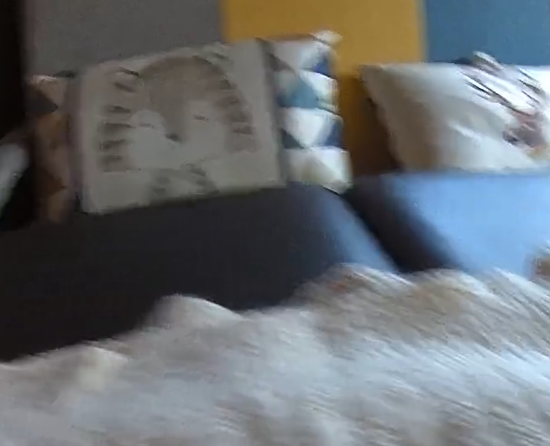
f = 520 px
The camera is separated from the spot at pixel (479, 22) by 98 centimeters.
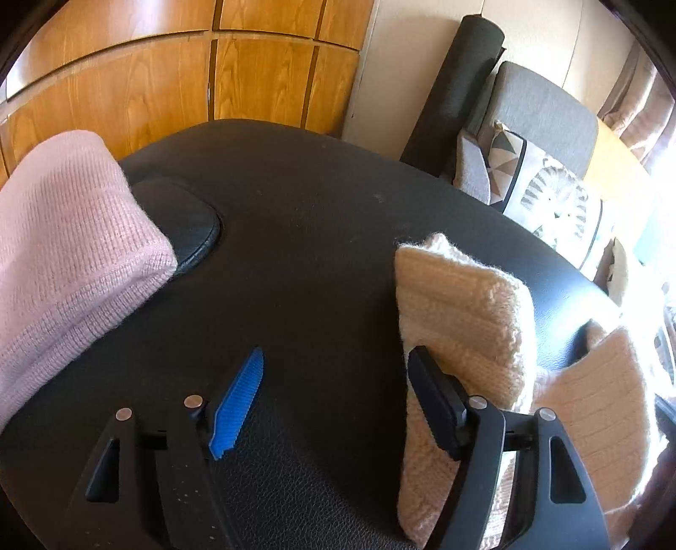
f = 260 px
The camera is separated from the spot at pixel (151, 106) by 27 centimeters.
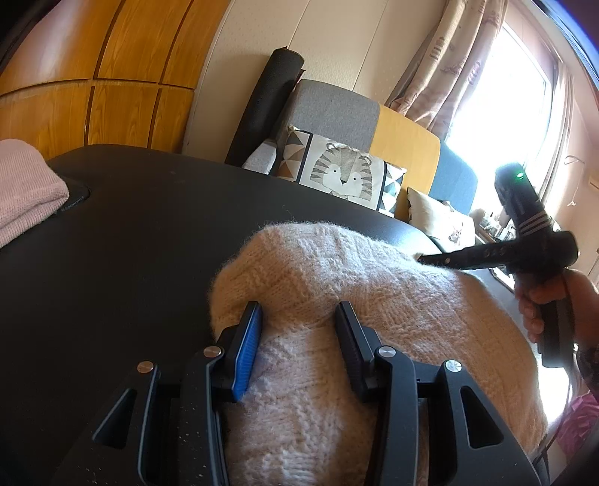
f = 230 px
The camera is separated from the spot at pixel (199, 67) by 81 centimeters.
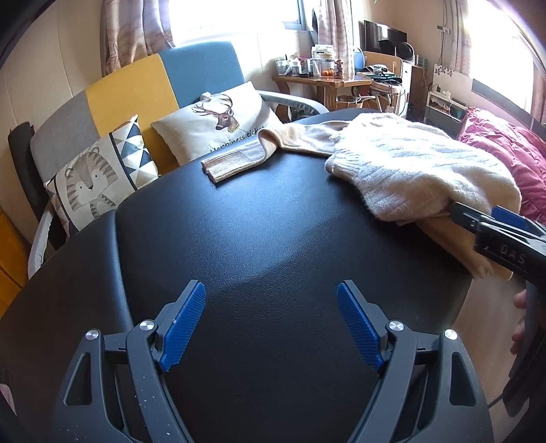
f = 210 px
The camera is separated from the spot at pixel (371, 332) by 7 centimeters.
